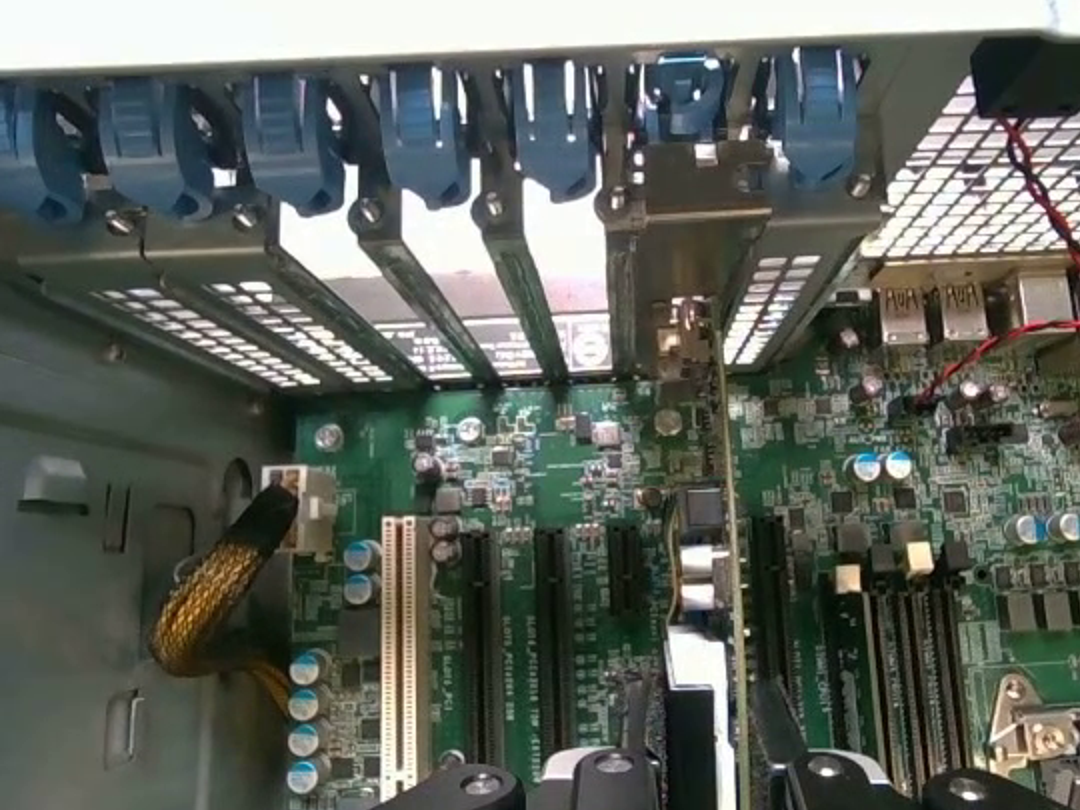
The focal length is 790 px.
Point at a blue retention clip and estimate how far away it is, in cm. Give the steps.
Position in the image: (291, 141)
Endpoints: (246, 155), (334, 134)
Apparent size = √((334 − 246)² + (155 − 134)²) = 90 px
Actual size ≈ 1.3 cm
Distance from the camera = focal length × actual size / apparent size = 790 × 1.3 / 90 = 11.4 cm
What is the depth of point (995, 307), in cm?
23.1
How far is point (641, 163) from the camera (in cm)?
12.9
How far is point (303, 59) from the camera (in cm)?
9.0
